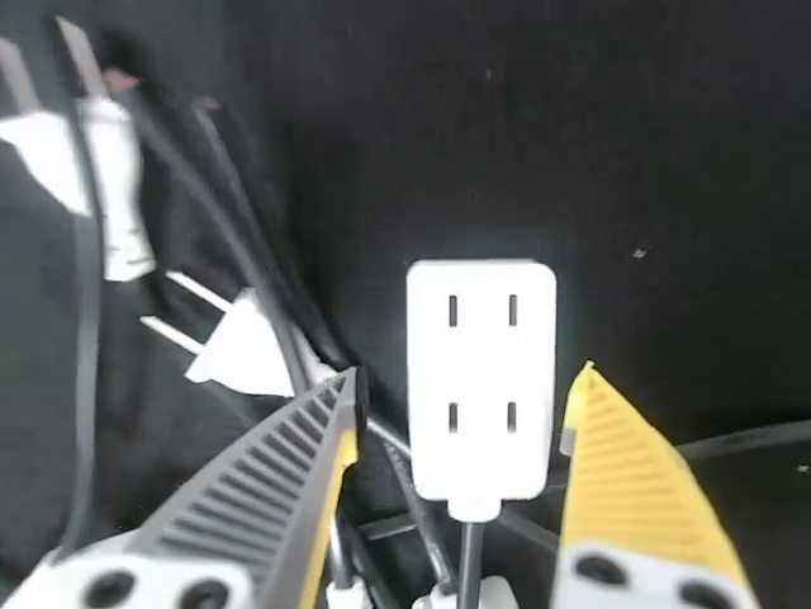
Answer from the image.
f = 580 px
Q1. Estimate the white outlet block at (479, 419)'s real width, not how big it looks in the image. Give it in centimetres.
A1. Close to 2.8 centimetres.

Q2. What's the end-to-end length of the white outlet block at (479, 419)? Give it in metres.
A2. It's about 0.051 metres long.

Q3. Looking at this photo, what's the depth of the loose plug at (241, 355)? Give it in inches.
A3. 4.9 inches or so.

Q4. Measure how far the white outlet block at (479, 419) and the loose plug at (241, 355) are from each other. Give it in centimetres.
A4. My estimate is 5.3 centimetres.

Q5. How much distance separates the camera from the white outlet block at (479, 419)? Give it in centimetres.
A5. About 10.8 centimetres.

